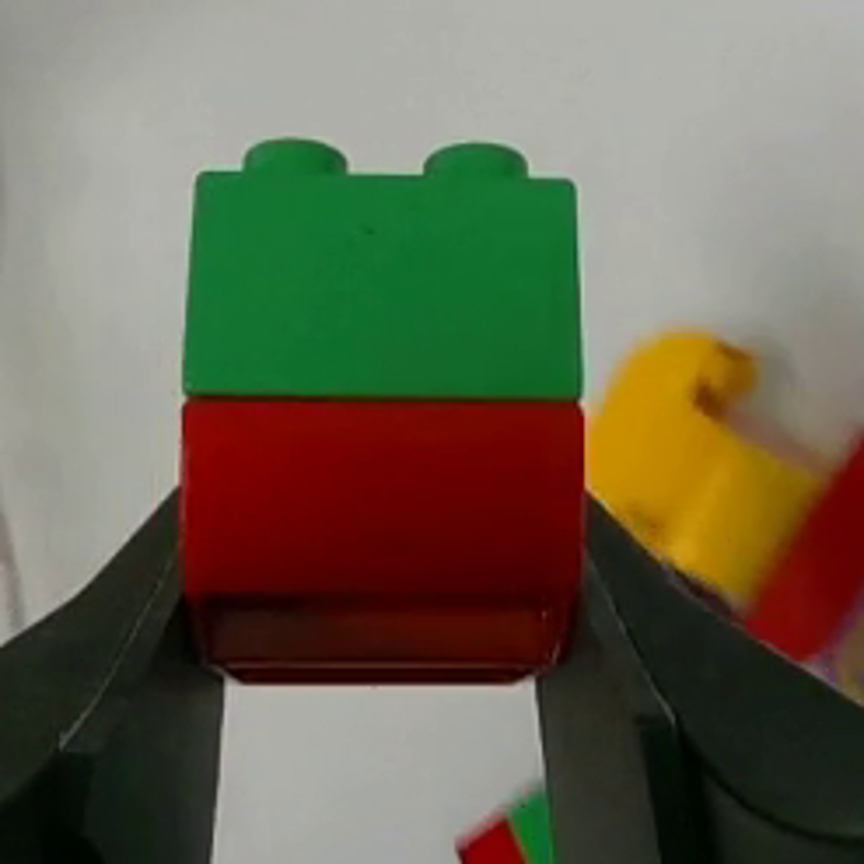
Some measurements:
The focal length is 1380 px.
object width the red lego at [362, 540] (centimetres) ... 3.1
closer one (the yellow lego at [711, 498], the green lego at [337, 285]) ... green lego
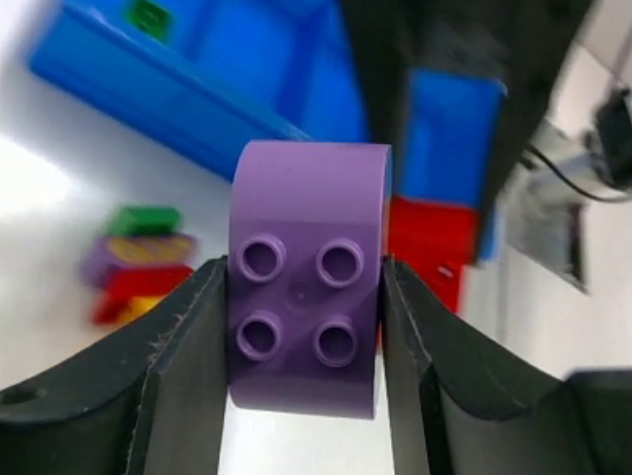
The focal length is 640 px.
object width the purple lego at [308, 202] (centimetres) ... 3.1
